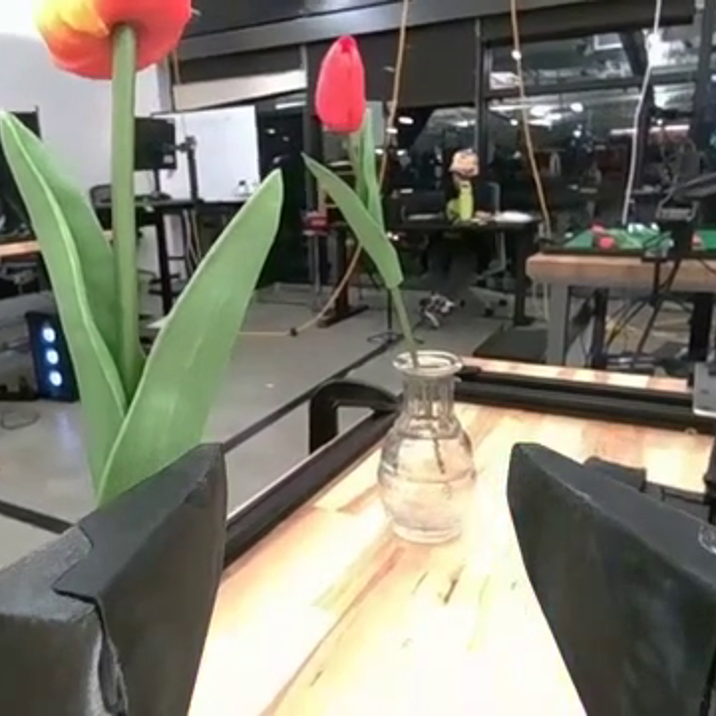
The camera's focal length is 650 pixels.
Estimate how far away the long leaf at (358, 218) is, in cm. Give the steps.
Physical size ≈ 9.1 cm
Opposite edges: (323, 166), (401, 282)
Size in the image = √((401 − 323)² + (282 − 166)²) = 140 px
Depth = focal length × physical size / size in the image = 650 × 9.1 / 140 = 42.2 cm
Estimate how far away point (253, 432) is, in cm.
301.4
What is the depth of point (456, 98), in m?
4.88
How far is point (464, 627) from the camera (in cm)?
38.4
